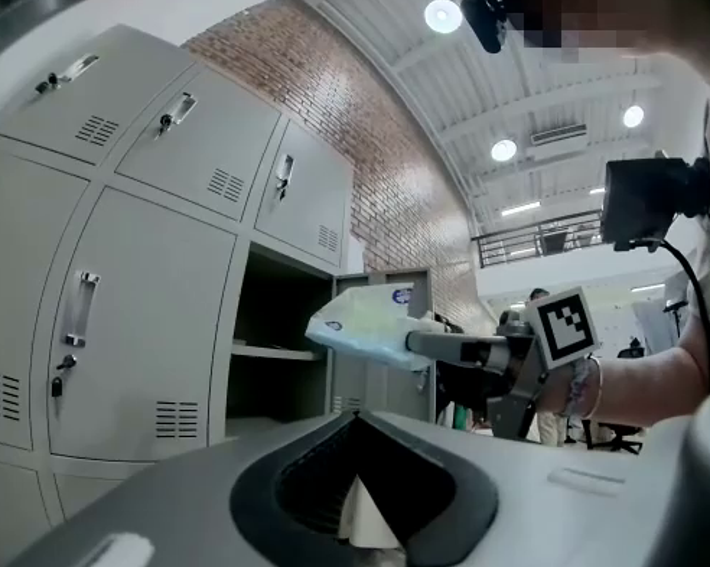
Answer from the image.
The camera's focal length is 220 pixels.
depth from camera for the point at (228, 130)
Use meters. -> That's 0.421 meters.
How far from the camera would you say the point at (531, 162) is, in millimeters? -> Maybe 3832 millimeters.
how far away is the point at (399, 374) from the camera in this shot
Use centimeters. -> 45.4 centimeters from the camera.
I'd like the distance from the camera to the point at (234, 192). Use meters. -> 0.416 meters from the camera.
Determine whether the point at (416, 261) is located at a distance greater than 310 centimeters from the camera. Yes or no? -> No.
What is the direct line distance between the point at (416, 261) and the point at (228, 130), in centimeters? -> The distance is about 188.6 centimeters.
